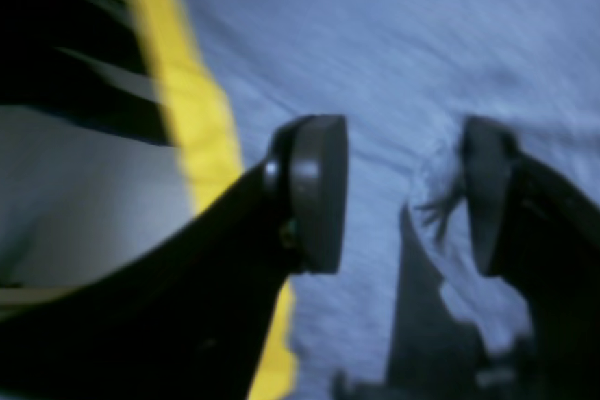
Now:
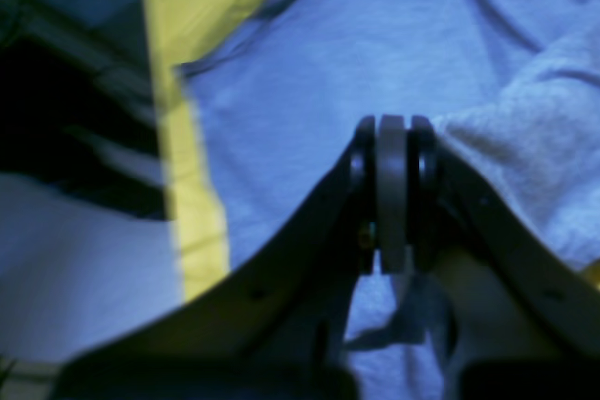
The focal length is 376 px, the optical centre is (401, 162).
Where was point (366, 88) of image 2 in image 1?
out of view
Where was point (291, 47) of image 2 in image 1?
out of view
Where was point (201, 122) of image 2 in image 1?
out of view
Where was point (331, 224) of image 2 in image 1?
on the gripper
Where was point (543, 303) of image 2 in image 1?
on the gripper
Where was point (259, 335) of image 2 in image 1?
on the gripper
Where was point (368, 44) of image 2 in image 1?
out of view
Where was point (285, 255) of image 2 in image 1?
on the gripper
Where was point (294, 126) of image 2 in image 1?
out of view
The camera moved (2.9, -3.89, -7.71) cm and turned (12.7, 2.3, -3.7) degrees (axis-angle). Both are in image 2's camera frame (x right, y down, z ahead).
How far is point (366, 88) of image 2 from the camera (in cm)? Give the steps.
Match in image 1: out of view, so can't triangulate
Depth ≈ 34.0 cm
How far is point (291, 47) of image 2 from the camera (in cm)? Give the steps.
Match in image 1: out of view, so can't triangulate
Depth ≈ 39.6 cm
